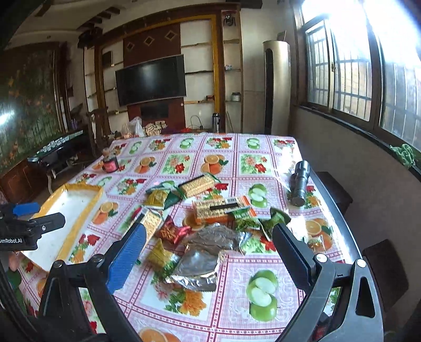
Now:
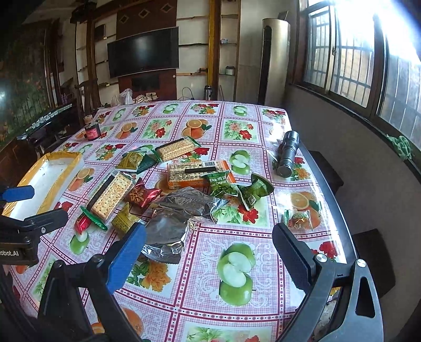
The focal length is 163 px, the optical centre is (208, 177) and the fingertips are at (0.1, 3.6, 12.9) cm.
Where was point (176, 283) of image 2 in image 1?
[212, 308]
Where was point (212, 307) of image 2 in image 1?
[244, 325]
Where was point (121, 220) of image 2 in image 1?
[157, 256]
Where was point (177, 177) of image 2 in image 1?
[204, 214]
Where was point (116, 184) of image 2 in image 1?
[147, 222]
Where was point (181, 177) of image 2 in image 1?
[207, 214]
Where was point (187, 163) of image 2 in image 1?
[211, 200]
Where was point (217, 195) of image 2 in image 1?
[242, 229]
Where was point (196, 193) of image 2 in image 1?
[224, 229]
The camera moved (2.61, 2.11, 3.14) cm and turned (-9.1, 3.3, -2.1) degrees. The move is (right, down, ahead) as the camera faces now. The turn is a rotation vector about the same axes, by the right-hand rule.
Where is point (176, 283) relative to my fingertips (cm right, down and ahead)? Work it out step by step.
Match in image 1: (212, 308)
Lens distortion: too large to triangulate
Depth by eye ≈ 16.0 cm
Right of the camera ≈ -3.8 cm
Down from the camera ≈ 12.5 cm
Offset = (right, down, depth) − fingertips = (-3.8, 12.5, 16.0) − (0.1, 3.6, 12.9) = (-3.9, 8.9, 3.1) cm
Between the fingers? no
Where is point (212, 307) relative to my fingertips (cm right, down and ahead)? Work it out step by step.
Match in image 1: (244, 325)
Lens distortion: too large to triangulate
Depth by eye ≈ 13.7 cm
Right of the camera ≈ 0.4 cm
Down from the camera ≈ 14.3 cm
Offset = (right, down, depth) − fingertips = (0.4, 14.3, 13.7) − (0.1, 3.6, 12.9) = (0.3, 10.7, 0.8) cm
Between the fingers? no
